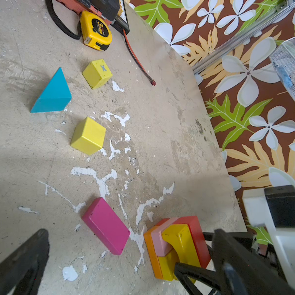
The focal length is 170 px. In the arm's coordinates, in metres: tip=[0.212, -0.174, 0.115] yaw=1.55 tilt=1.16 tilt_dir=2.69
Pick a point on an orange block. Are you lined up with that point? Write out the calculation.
Orange block: at (150, 249)
Going straight down, the gripper lands at: (52, 244)
Error right in the image: about 0.139 m
Error up in the image: about -0.006 m
Image right, in the arm's axes = (cos(yaw), sin(yaw)) = (cos(1.55), sin(1.55)) = (0.021, 1.000)
Image up, in the arm's axes = (-sin(yaw), cos(yaw)) = (-1.000, 0.021)
Move = error right * image right + error up * image up = 0.139 * (0.021, 1.000) + (-0.006) * (-1.000, 0.021) = (0.009, 0.139) m
Target = tip + move = (0.212, -0.174) + (0.009, 0.139) = (0.221, -0.035) m
Distance to move = sqrt(0.009^2 + 0.139^2) = 0.139 m
Lined up (within 0.02 m)? 0.139 >= 0.02, so no
